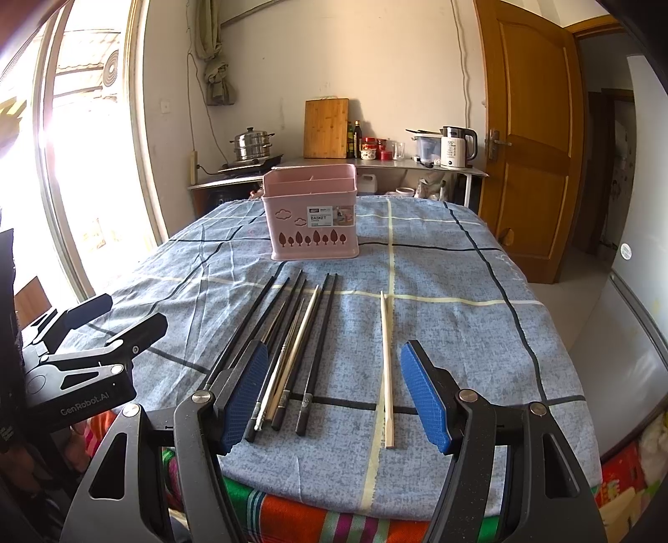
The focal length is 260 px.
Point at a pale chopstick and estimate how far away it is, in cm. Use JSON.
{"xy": [383, 310], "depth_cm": 29.4}
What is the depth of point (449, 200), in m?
1.552
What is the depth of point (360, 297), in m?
0.319
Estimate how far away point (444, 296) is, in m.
0.306
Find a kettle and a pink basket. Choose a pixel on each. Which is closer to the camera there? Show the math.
Kettle: pixel (455, 153), depth ~ 110.8 cm
Pink basket: pixel (309, 202), depth ~ 37.3 cm
Depths: 37.3 < 110.8
Closer to the camera: pink basket
